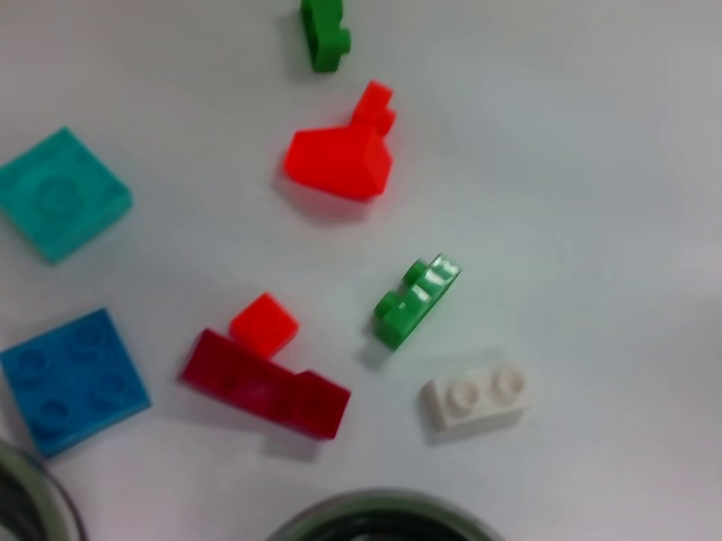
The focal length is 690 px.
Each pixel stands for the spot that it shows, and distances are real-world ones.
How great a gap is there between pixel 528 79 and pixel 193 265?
0.158 meters

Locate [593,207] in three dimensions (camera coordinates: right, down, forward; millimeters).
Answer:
(92, -26, 265)

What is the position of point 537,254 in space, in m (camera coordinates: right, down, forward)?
(0.067, -0.008, 0.252)

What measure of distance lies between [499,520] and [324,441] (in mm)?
59

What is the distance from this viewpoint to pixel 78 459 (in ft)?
0.643

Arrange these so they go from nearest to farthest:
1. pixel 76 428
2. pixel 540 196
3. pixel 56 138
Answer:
pixel 76 428
pixel 56 138
pixel 540 196

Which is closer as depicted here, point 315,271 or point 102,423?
point 102,423

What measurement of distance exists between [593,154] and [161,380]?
18.5cm

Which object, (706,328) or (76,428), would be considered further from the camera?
(706,328)

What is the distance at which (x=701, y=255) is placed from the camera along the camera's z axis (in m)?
0.266

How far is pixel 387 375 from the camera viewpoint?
0.224 meters

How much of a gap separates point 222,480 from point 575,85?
0.210 metres

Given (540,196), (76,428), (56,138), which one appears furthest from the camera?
(540,196)

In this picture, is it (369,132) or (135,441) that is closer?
(135,441)

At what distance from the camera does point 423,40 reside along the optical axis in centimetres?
28.2

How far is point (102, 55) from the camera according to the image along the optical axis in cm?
24.9

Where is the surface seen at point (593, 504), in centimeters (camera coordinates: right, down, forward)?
(7.6, 7.3, 22.0)

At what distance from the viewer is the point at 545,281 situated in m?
0.249

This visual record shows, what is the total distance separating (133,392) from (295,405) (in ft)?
0.151

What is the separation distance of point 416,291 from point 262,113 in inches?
3.51

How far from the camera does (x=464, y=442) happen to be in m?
0.220

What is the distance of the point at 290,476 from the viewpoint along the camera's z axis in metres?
0.205

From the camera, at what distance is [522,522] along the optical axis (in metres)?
0.214
